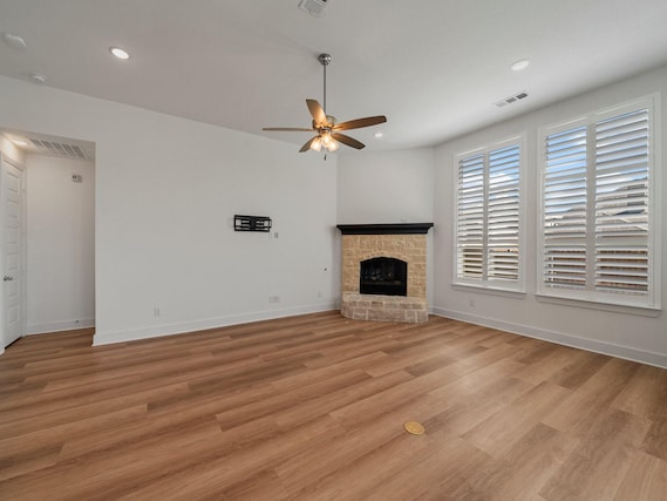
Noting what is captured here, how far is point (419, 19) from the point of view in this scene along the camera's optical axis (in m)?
2.32

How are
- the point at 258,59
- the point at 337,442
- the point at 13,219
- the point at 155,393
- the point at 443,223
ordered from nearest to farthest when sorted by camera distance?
1. the point at 337,442
2. the point at 155,393
3. the point at 258,59
4. the point at 13,219
5. the point at 443,223

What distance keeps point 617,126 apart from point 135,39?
535cm

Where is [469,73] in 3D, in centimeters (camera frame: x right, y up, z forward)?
(150, 199, 308)

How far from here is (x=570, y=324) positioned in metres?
3.75

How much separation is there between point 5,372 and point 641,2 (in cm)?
665

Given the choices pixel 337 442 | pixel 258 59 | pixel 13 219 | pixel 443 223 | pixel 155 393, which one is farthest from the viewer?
pixel 443 223

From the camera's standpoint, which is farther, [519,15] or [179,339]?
[179,339]

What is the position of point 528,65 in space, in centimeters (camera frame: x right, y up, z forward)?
(205, 198, 298)

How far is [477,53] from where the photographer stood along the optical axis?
276cm

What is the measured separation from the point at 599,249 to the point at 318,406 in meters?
3.88

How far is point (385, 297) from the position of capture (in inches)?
197

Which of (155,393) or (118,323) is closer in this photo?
(155,393)

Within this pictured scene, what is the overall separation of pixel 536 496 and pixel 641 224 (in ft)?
11.2

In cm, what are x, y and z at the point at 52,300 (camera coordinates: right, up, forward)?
(-428, -76, 369)

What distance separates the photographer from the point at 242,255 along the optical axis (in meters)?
4.43

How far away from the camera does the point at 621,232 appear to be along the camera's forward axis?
3363 mm

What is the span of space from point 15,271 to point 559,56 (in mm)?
7029

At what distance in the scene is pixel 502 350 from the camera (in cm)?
354

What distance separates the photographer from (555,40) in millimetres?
2630

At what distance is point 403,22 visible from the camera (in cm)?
235

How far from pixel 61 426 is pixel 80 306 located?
9.68 ft

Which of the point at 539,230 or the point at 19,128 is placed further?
the point at 539,230
